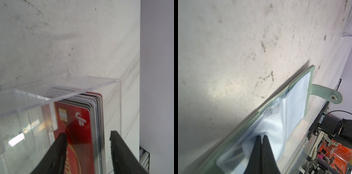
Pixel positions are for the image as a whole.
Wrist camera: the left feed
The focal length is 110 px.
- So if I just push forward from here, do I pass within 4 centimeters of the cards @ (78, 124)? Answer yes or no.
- Yes
